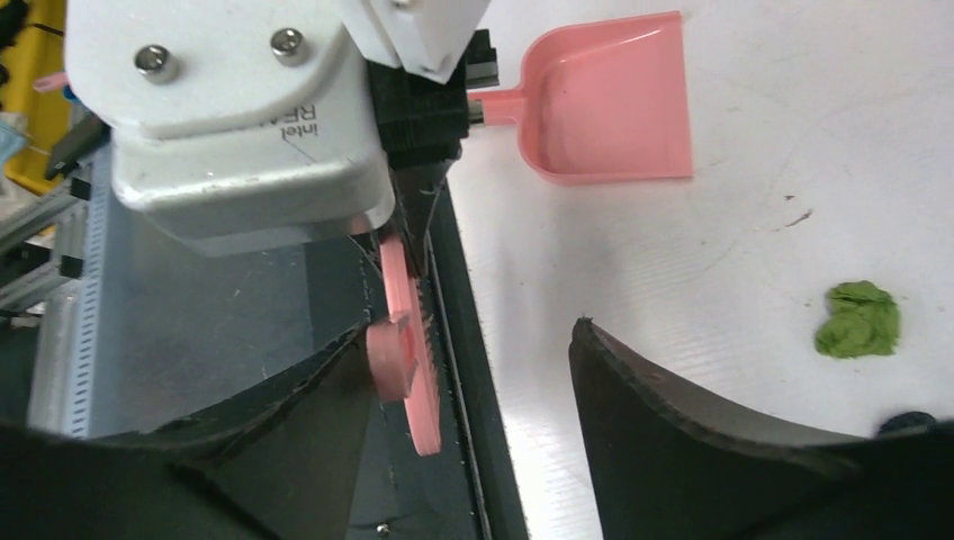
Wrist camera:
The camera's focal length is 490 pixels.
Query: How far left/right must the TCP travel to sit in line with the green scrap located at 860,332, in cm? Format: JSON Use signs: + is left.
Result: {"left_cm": -21.5}
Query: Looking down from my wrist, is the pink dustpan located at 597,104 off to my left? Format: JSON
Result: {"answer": false}
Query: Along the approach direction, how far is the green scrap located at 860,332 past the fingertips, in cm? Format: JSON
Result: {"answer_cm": 6.5}
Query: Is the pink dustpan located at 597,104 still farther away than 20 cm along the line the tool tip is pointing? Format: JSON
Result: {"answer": true}
